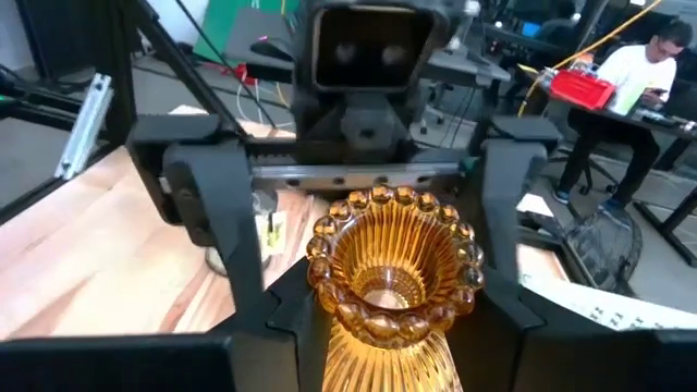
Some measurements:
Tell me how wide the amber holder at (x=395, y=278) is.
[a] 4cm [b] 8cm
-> [a]
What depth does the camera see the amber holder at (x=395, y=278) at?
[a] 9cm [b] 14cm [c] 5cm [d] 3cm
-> [a]
